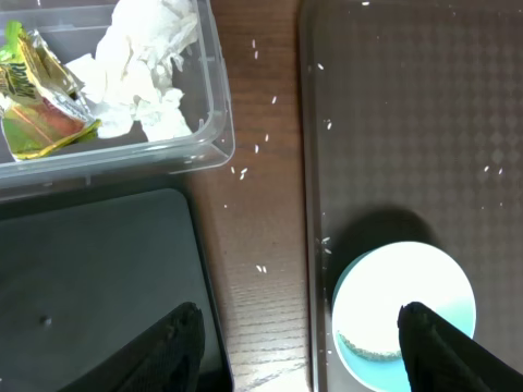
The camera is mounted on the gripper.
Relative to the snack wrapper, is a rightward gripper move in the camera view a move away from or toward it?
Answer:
away from
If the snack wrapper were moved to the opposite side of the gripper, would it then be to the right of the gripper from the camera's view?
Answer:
yes
